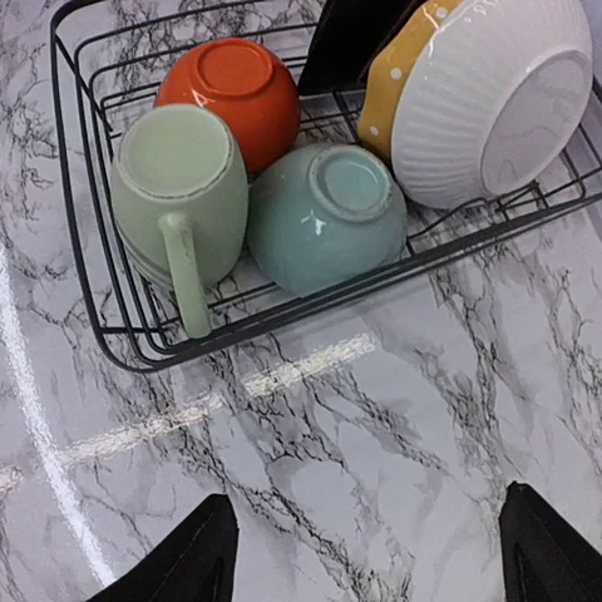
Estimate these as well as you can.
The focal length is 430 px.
Moving the yellow plate at x=390, y=69 over to the white ribbed dish at x=497, y=93 requires a horizontal shift in the frame to the right.
On the horizontal axis of the image, the gripper is positioned relative to the mug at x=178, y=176 on the right.
Toward the yellow plate at x=390, y=69, the mug must move in the image in this vertical direction: up.
The side of the image the orange bowl at x=232, y=75 must move toward to reach the white ribbed dish at x=497, y=93 is the right.
